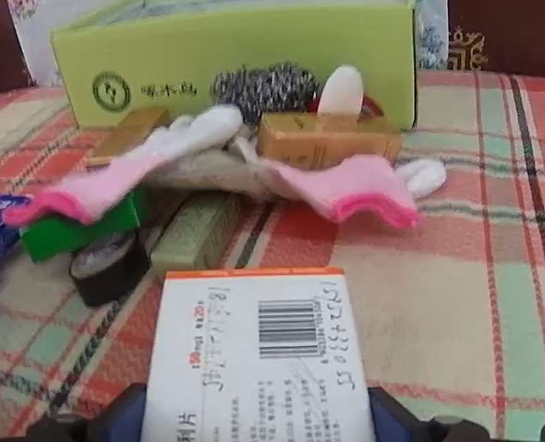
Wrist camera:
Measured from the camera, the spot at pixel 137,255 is 244 mm away.
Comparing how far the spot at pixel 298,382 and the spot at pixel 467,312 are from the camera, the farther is the spot at pixel 467,312.
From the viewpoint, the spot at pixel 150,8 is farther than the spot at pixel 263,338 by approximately 350 mm.
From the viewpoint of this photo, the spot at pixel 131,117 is 367 mm away.
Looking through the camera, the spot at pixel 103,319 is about 228 mm away.
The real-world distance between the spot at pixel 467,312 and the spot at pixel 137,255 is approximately 155 mm.
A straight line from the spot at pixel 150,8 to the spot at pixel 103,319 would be 378 mm long.
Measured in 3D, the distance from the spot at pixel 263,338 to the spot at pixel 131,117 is 269 mm.
